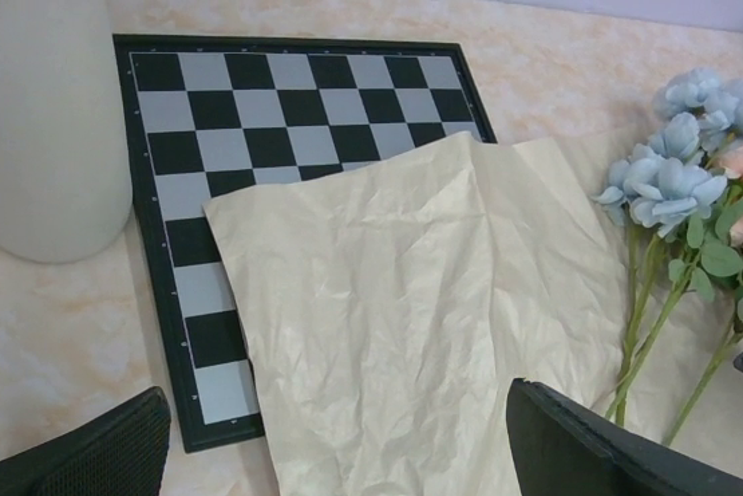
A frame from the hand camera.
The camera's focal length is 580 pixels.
The lateral move that lines the hand up with the white vase at (15, 56) is 5.1 in to the left.
Moving straight along its axis, the tool tip reaches the level of the chessboard at (251, 110) after 13.1 in.
For alignment with the chessboard at (251, 110), the direction of travel is left.
Projected onto the approach axis, the distance from the fingertips to the white vase at (15, 56) comes to 5.7 in.
